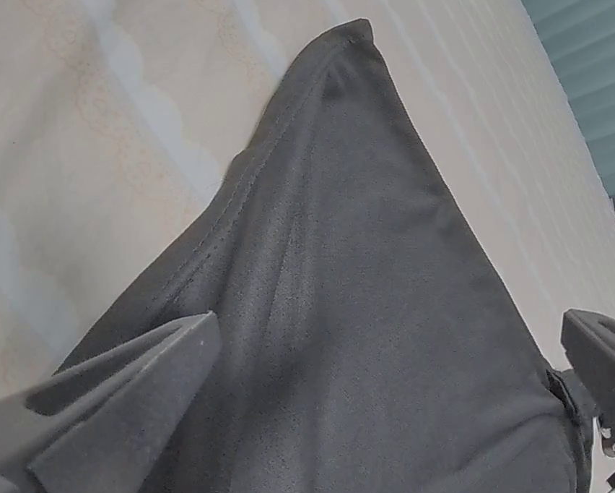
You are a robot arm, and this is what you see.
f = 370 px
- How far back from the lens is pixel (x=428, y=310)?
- 22.8 cm
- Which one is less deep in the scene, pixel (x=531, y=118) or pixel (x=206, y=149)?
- pixel (x=206, y=149)
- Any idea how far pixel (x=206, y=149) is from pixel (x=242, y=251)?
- 4.4 cm
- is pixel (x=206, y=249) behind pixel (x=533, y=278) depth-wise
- no
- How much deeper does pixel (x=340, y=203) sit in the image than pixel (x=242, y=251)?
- 4.1 cm
